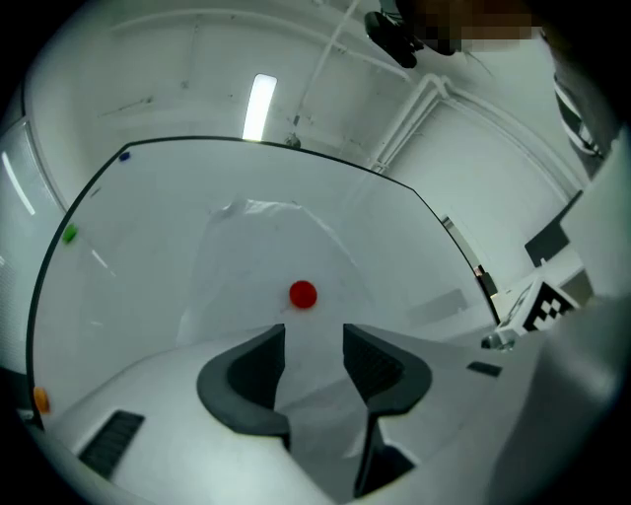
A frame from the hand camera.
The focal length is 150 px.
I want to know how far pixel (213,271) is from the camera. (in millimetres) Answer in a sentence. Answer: From the viewpoint of this photo, pixel (213,271) is 130 mm away.
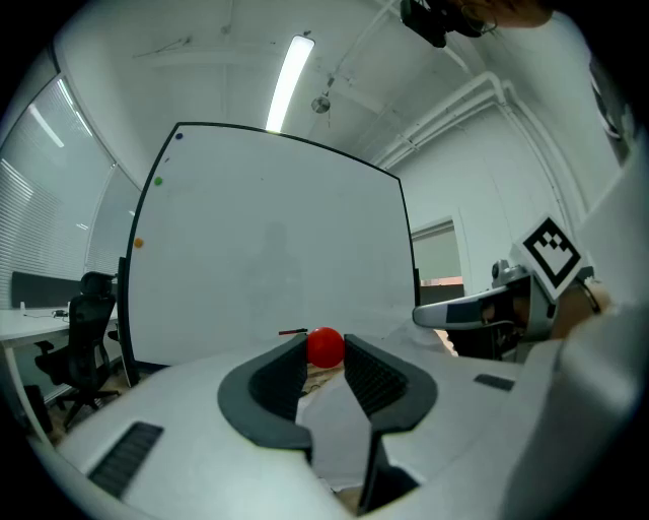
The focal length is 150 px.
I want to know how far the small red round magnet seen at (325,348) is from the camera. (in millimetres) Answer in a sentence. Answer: From the viewpoint of this photo, the small red round magnet seen at (325,348) is 96 mm away.
